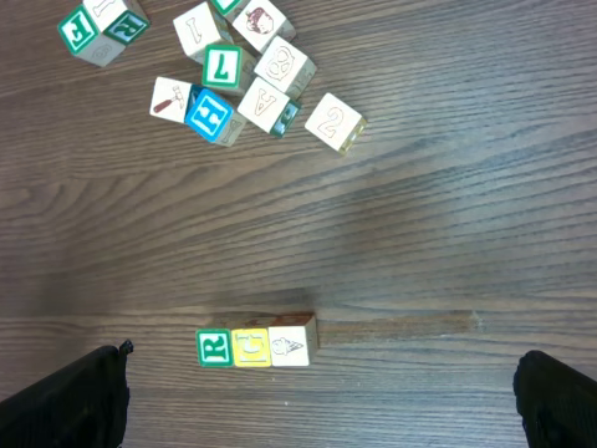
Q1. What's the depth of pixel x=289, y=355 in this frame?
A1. The distance from the camera to pixel x=289, y=355 is 0.304m.

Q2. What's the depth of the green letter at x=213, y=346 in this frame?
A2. The distance from the camera to the green letter at x=213, y=346 is 0.321m.

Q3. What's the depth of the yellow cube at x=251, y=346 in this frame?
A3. The distance from the camera to the yellow cube at x=251, y=346 is 0.312m.

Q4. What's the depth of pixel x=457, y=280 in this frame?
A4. The distance from the camera to pixel x=457, y=280 is 0.292m.

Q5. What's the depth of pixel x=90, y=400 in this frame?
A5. The distance from the camera to pixel x=90, y=400 is 0.084m.

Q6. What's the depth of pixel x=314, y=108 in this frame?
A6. The distance from the camera to pixel x=314, y=108 is 0.314m.

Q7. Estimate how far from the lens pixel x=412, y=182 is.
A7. The depth of pixel x=412, y=182 is 0.296m.

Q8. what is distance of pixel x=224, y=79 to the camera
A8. Seen from the camera, pixel x=224, y=79 lies at a depth of 0.301m.

